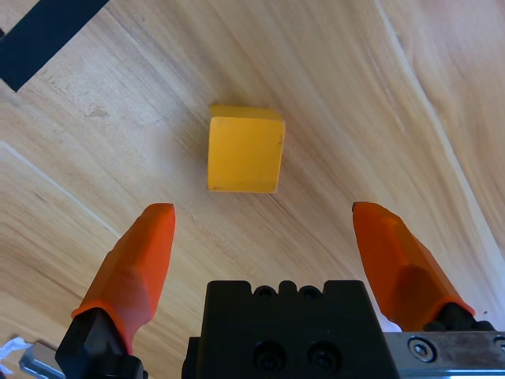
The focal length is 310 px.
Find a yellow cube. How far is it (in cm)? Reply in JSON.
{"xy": [245, 149], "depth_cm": 15.9}
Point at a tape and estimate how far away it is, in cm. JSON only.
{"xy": [47, 32], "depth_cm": 15.8}
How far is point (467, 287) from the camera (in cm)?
28.8
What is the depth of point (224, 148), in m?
0.157
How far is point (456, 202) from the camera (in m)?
0.244
